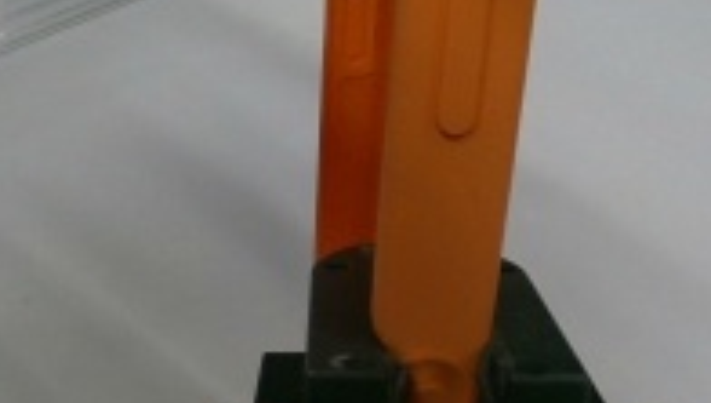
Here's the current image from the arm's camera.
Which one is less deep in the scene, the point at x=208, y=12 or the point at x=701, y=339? The point at x=701, y=339.
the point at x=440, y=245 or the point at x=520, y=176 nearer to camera The point at x=440, y=245.
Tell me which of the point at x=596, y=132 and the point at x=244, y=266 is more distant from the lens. The point at x=596, y=132.
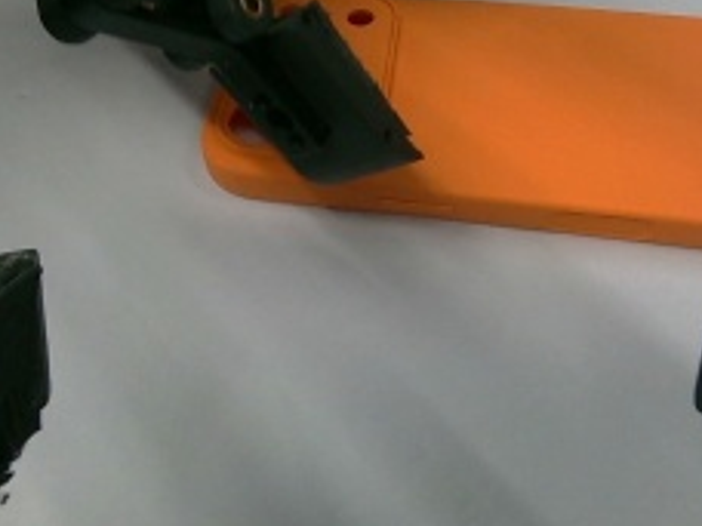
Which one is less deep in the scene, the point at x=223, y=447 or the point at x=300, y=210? The point at x=223, y=447.
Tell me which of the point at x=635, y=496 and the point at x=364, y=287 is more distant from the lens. The point at x=364, y=287.
